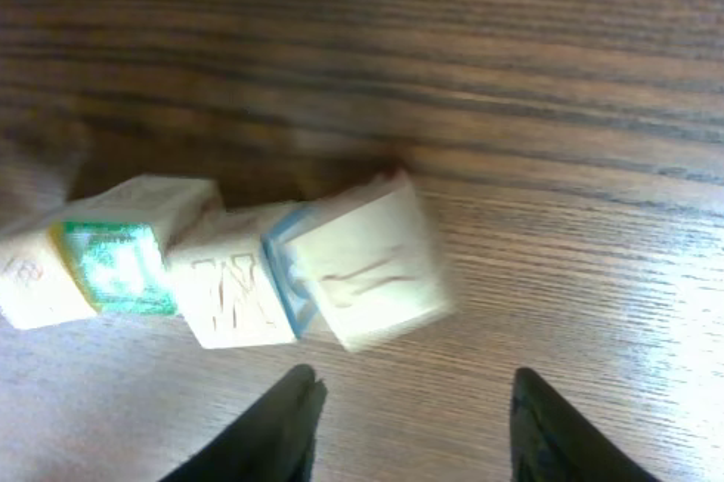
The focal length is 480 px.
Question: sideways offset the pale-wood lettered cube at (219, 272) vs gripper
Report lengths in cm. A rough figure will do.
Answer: It comes to 5 centimetres to the left.

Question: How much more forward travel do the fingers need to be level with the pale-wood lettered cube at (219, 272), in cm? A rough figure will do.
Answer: 3 centimetres ahead.

